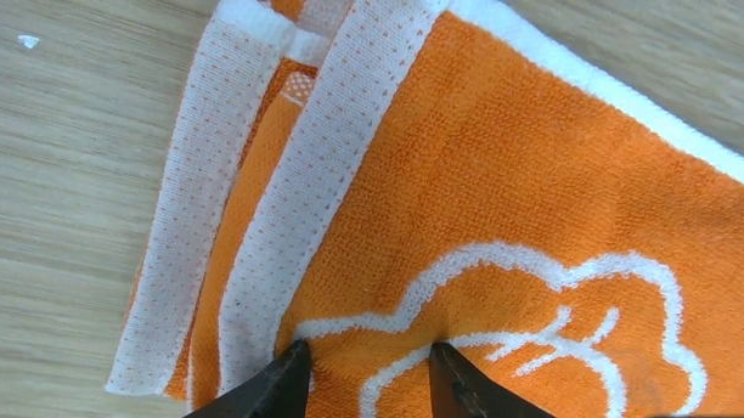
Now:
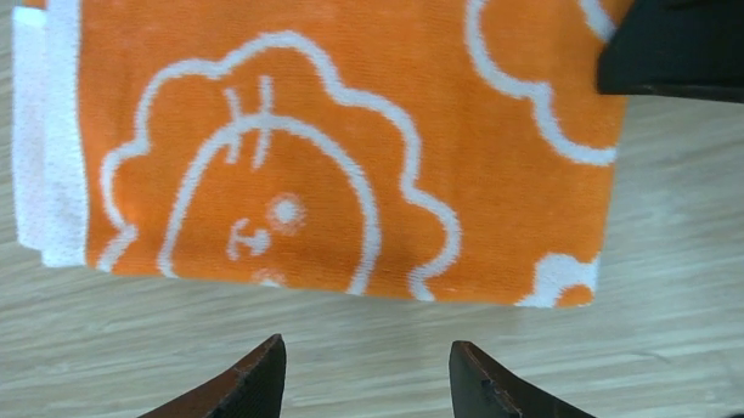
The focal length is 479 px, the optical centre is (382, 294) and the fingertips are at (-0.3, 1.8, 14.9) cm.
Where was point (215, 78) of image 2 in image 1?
[556, 289]
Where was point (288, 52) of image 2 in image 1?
[649, 289]
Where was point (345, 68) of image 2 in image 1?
[688, 325]
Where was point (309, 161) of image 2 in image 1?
[581, 386]
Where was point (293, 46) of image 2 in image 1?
[658, 284]
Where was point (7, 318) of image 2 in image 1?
out of view
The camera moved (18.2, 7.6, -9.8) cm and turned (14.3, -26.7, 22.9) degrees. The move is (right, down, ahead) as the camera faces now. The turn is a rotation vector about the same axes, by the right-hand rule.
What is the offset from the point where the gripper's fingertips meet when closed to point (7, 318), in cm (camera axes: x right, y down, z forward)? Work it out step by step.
Same point in image 1: out of view, so can't triangulate
Depth by eye: about 26.0 cm
Right of the camera: about -20.7 cm
Down from the camera: about 1.4 cm
From the fingertips = (right, down, depth) - fingertips = (-20.7, 1.4, 26.0) - (-0.3, 1.8, 14.9) = (-20.4, -0.4, 11.1) cm
Between the fingers? no
